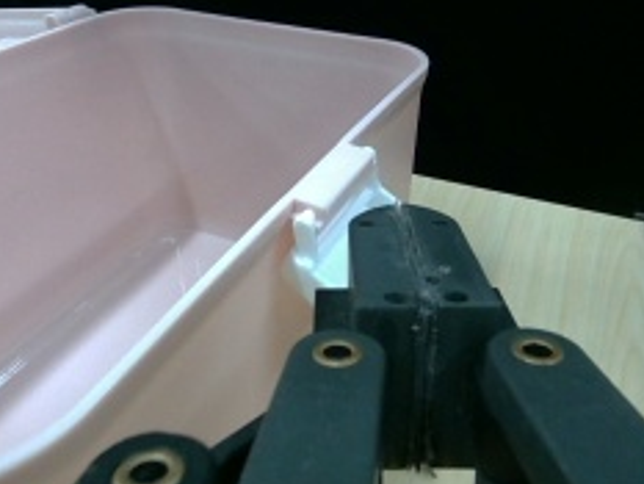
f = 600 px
Of the spot at <172, 211> and the white latch at <327, 217>, the one farther from the camera is the spot at <172, 211>.
The spot at <258, 250> is at a depth of 13.9 centimeters.
The spot at <258, 250> and the white latch at <327, 217> sit about 2.0 centimeters from each other.
